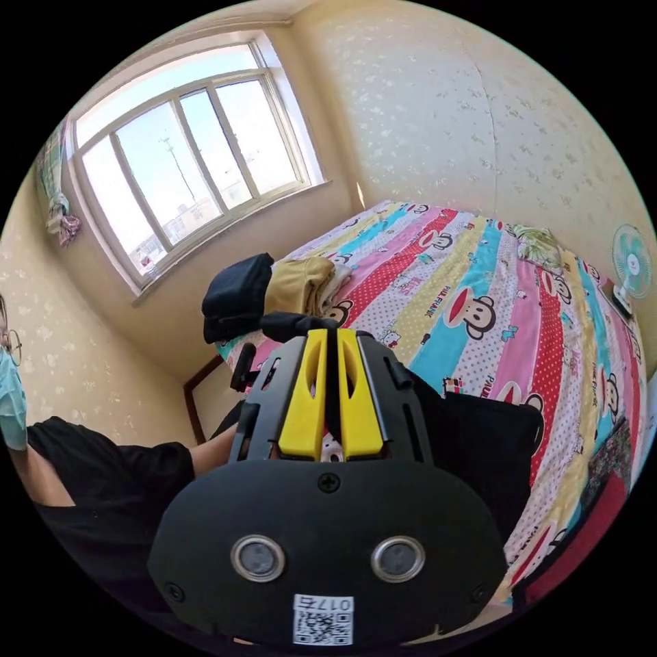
Question: I want to know how far point (434, 195) is from the camera. Report lengths in centimetres. Format: JSON
Answer: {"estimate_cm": 98.6}

Question: I want to know how far point (202, 269) is from the camera. Report lengths in centimetres. Format: JSON
Answer: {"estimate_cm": 113.2}

Question: I want to know how far point (389, 218) is from the camera. Report lengths in centimetres. Format: JSON
Answer: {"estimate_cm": 104.6}

Question: I want to know how far point (260, 338) is from the camera. Report lengths in centimetres. Format: JSON
Answer: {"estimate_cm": 62.7}

